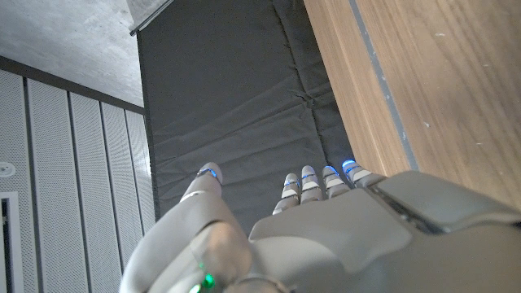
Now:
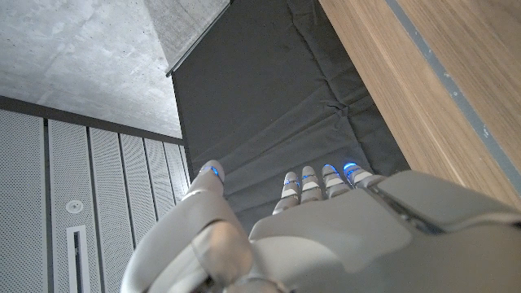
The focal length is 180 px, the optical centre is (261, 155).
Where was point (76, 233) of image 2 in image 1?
[5, 200]
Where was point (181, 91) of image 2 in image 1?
[146, 55]
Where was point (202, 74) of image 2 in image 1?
[171, 40]
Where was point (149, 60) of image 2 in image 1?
[109, 11]
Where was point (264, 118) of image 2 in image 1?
[234, 98]
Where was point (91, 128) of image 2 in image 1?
[30, 79]
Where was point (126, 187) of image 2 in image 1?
[75, 154]
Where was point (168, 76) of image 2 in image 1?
[133, 34]
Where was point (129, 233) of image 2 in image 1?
[75, 204]
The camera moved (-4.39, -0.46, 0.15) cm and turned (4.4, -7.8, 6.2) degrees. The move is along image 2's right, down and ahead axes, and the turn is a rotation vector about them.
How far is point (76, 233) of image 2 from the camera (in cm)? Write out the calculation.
Same point in image 1: (5, 200)
Lens distortion: small, but non-square pixels can throw off triangulation
Depth ≈ 101.6 cm
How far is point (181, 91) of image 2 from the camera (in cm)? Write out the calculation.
Same point in image 1: (146, 55)
Lens distortion: small, but non-square pixels can throw off triangulation
Depth ≈ 107.7 cm
